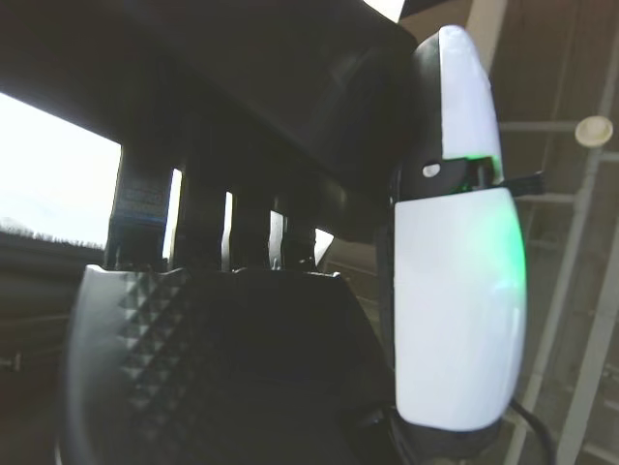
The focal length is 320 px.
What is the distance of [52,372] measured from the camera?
19.42 inches

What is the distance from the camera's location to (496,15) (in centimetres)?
193.0

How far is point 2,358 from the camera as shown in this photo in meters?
0.455

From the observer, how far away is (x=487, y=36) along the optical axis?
195.6cm

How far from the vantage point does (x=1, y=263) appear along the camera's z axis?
1.762 ft

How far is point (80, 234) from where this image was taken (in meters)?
0.369
